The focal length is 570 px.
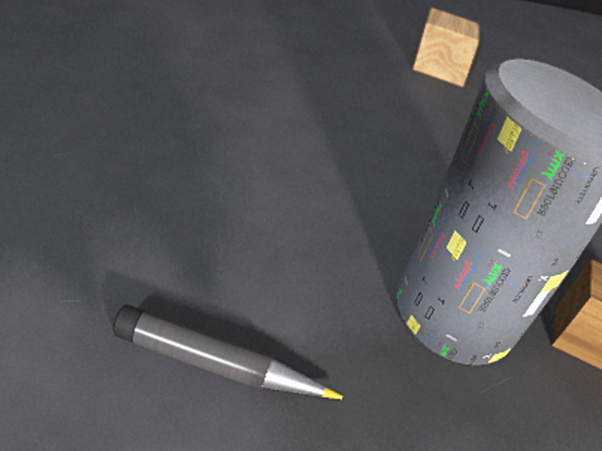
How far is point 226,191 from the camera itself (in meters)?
0.307

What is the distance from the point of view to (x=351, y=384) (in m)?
0.235

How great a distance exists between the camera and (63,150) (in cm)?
30.9

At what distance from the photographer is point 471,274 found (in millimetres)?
218

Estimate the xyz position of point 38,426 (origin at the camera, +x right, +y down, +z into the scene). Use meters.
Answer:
(-0.097, 0.077, 0.190)

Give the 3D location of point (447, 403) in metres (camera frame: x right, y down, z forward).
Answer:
(0.065, 0.076, 0.236)

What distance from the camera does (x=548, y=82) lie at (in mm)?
200

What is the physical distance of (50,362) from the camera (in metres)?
0.211

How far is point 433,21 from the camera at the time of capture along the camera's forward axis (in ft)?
1.436

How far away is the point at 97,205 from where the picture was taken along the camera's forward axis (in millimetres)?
282
